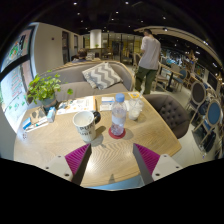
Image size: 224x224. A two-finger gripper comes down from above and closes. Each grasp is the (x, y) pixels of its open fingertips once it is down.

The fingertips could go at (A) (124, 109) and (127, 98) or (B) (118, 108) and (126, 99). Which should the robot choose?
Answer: B

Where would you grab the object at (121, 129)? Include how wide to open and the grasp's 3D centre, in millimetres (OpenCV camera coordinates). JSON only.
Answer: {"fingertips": [[110, 105], [129, 101]], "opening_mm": 77, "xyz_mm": [28, -30, 315]}

